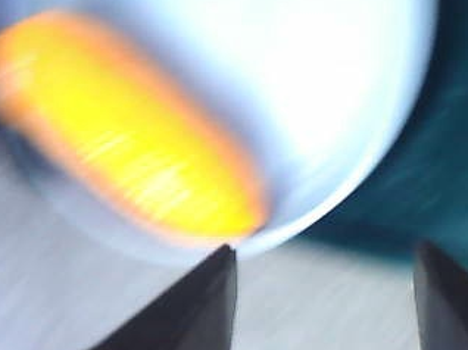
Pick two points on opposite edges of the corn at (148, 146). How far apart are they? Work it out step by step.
Real span: about 13.3 cm
Edges: (0, 33), (256, 229)
Apparent span = sqrt((256 - 0)^2 + (229 - 33)^2) = 322 px
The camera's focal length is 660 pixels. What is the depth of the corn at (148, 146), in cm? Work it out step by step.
Depth = focal length * real span / apparent span = 660 * 13.3 / 322 = 27.3 cm
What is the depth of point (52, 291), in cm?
32.8
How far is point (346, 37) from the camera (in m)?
0.255
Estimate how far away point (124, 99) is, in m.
0.255
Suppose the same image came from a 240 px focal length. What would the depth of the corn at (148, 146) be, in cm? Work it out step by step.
Depth = focal length * real span / apparent span = 240 * 13.3 / 322 = 9.9 cm
